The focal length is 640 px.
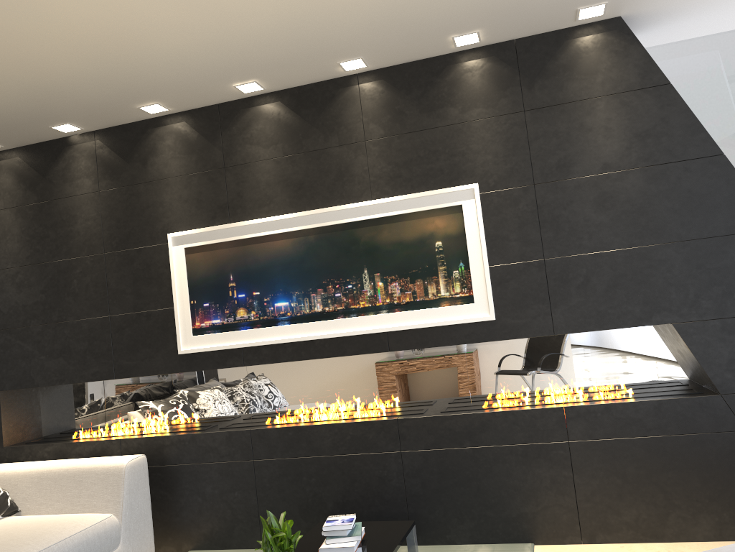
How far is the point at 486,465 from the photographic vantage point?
12.1 ft

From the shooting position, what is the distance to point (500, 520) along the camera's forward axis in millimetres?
3646

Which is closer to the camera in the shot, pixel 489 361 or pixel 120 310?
pixel 489 361

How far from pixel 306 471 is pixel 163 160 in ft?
7.42

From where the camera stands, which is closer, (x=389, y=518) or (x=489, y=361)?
(x=389, y=518)

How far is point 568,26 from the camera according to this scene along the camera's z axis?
365 centimetres

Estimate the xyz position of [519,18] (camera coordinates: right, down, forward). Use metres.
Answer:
(0.83, -1.40, 3.47)

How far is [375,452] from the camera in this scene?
385 centimetres

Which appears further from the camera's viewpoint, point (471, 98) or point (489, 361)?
point (489, 361)

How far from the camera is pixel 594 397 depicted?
3.72m

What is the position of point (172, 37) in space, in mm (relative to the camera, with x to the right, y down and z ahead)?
(-994, -1213, 3246)

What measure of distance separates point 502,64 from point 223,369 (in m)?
2.75

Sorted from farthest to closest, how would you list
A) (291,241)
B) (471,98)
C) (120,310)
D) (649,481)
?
(120,310) > (291,241) > (471,98) > (649,481)

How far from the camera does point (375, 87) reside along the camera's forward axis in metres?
3.94

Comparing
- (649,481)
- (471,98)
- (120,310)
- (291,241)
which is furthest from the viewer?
(120,310)

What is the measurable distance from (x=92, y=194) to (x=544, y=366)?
3.27 metres

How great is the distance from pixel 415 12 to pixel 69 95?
6.97ft

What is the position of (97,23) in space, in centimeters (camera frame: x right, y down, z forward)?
(-128, -120, 302)

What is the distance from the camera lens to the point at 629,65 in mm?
3561

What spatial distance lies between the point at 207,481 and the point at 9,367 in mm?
1731

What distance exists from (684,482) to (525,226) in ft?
5.30

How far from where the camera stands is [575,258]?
3597mm

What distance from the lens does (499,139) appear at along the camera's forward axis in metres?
3.73
